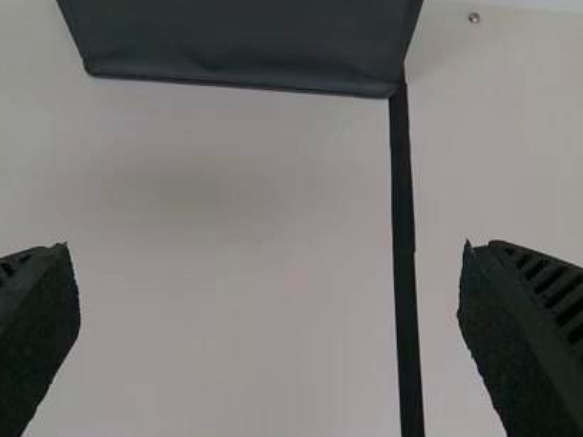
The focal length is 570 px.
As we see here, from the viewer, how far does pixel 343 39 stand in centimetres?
48.2

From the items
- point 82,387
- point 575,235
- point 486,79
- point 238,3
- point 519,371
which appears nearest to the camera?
point 519,371

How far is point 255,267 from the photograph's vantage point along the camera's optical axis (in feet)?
1.506

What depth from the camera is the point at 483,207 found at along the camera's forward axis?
49.2cm

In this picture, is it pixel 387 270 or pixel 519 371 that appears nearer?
pixel 519 371

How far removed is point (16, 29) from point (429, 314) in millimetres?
473

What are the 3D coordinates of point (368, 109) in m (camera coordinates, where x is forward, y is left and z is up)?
(0.533, -0.074, 0.103)

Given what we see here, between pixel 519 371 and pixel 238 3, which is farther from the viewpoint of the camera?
pixel 238 3

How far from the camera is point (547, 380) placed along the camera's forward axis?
2.98 inches

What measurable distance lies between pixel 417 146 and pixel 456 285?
13.6cm

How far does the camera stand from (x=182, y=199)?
482 millimetres

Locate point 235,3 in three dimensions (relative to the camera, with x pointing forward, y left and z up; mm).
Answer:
(452, 44, 172)

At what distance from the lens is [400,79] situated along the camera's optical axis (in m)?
0.549

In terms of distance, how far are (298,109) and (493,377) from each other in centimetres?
45.3

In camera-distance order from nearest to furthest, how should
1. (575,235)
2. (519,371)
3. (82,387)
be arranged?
(519,371) < (82,387) < (575,235)

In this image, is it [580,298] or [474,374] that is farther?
[474,374]

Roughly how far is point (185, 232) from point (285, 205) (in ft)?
0.286

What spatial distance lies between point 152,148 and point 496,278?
0.442 metres

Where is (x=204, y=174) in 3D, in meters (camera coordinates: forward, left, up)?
(0.494, 0.076, 0.039)

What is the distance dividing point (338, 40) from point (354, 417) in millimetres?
308

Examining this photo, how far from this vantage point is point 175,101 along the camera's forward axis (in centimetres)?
52.6

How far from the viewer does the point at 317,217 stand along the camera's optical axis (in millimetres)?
481

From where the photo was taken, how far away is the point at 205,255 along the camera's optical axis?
461mm
